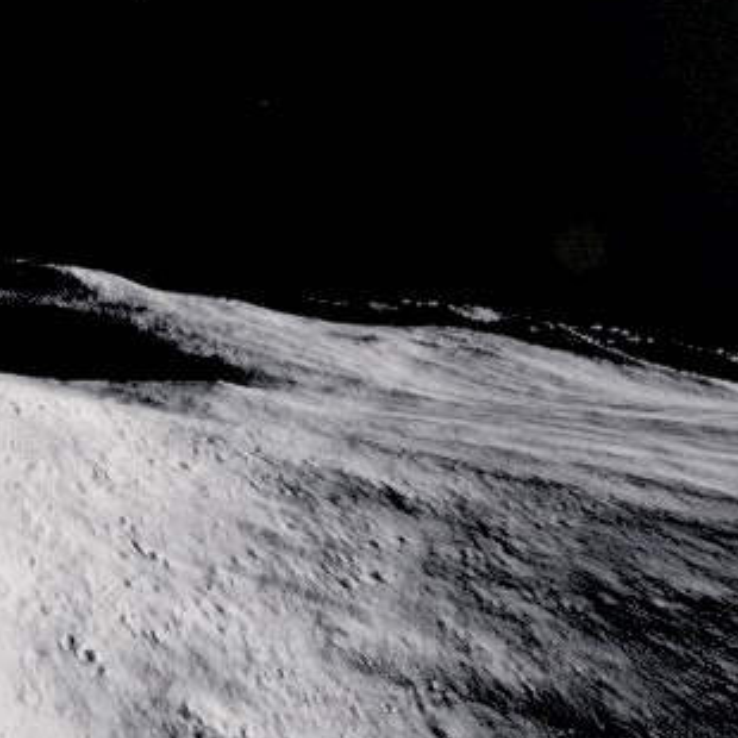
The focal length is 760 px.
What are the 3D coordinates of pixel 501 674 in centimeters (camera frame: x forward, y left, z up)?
(4371, -773, -1741)

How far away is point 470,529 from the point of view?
65.4 meters

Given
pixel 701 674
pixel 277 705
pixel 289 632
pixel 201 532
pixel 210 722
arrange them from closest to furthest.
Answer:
pixel 210 722 < pixel 277 705 < pixel 289 632 < pixel 701 674 < pixel 201 532

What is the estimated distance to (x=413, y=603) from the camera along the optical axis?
5008 cm

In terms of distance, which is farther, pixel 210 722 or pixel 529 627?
pixel 529 627

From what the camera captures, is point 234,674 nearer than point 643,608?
Yes

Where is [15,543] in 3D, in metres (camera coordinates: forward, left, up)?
(40.77, 17.54, -8.83)

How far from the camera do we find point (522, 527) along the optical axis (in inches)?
2662

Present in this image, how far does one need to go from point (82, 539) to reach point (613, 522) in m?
48.0

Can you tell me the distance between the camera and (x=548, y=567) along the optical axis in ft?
194

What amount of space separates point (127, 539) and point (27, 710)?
1679 cm

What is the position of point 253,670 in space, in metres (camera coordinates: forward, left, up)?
(38.25, 5.32, -14.55)

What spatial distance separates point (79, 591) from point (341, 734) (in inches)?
572

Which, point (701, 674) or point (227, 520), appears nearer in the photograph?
point (701, 674)

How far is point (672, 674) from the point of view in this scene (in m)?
45.5

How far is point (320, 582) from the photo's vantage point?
5011 centimetres

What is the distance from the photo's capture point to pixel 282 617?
4409cm

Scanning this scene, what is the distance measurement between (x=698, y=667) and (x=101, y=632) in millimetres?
34594

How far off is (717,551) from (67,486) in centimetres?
5312

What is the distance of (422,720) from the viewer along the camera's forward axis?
38.3 metres

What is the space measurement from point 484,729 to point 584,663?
33.9 ft

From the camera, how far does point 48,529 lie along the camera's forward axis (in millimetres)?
43776

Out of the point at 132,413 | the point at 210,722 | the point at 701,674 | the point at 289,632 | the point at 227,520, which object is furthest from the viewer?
the point at 132,413
